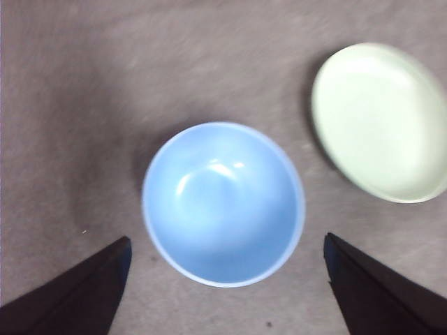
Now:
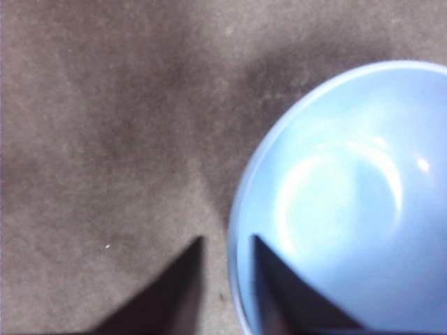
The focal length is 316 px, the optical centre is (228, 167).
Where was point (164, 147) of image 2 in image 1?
[114, 176]
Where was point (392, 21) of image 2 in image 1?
[231, 108]
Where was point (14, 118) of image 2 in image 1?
[33, 167]
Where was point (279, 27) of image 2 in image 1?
[171, 115]
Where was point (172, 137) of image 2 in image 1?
[118, 171]
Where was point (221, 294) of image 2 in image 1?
[152, 256]
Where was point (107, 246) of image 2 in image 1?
[84, 231]
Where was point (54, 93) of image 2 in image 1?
[55, 154]
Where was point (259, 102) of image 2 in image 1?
hidden
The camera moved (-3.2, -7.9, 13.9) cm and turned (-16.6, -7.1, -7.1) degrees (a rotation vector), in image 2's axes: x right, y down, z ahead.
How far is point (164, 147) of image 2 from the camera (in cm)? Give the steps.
Same point in image 1: (114, 176)
Lens distortion: small
Without the rotation = (114, 176) rotated by (16.6, 7.1, 7.1) degrees = (159, 72)
Disparity in y = 72 - 147 = -75 px
Pixels from centre = 72 - 167 = -95 px
Depth = (focal length * move down - pixels from centre * move ahead) / disparity = (316 * (-7.9) - (-95) * 13.9) / (-75) = (-2496.4 - (-1320.5)) / (-75) = -1175.9 / (-75) = 15.7 cm
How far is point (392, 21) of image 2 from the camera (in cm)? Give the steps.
Same point in image 1: (231, 108)
Lens distortion: small
Without the rotation = (231, 108) rotated by (16.6, 7.1, 7.1) degrees = (287, 7)
Disparity in x = 287 - 392 = -105 px
Pixels from centre = 287 - 228 = 59 px
Depth = (focal length * move right - pixels from centre * move ahead) / disparity = (316 * (-3.2) - 59 * 13.9) / (-105) = (-1011.2 - 820.1) / (-105) = -1831.3 / (-105) = 17.4 cm
